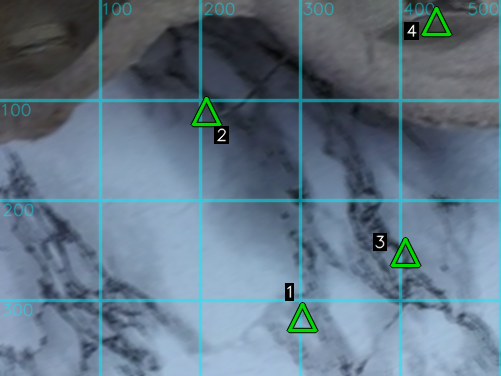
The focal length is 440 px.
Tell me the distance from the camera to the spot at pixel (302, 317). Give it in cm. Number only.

10.5

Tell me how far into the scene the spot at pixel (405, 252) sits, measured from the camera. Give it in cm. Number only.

10.3

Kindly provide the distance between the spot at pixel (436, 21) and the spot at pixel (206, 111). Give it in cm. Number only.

5.7

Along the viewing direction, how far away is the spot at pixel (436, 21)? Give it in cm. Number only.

8.3

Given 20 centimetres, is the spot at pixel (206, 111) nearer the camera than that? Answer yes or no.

Yes.

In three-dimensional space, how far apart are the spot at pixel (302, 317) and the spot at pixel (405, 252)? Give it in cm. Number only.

2.9

